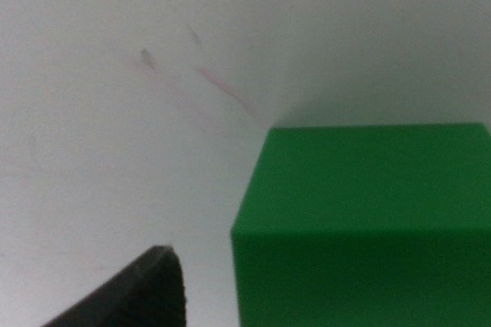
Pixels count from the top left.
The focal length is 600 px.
- wrist-cam vertical offset from the gripper axis to the green cube: Up 20 mm.
- L/R offset from the jaws to the green cube: Right 3 mm.
